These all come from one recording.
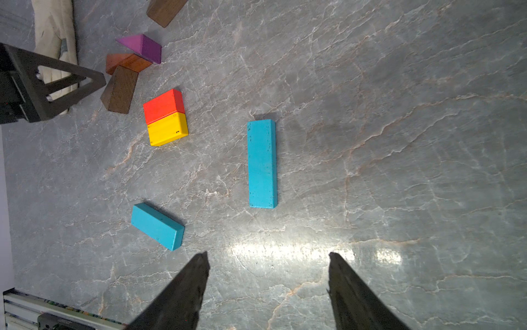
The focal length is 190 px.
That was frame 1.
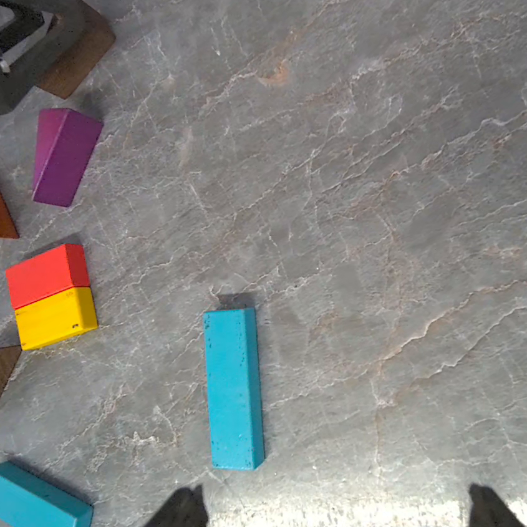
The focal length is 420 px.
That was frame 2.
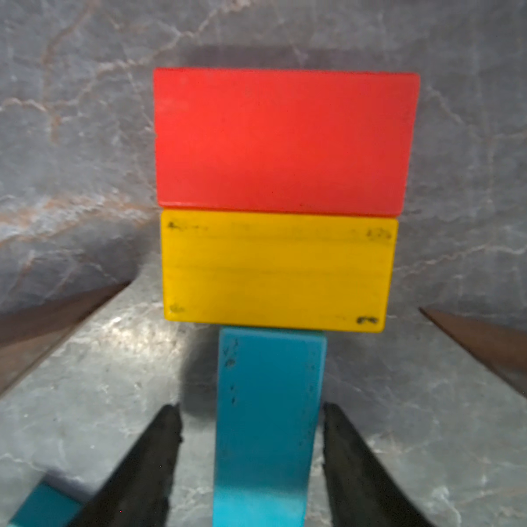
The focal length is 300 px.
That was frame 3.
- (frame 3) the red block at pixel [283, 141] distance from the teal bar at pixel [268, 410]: 7 cm
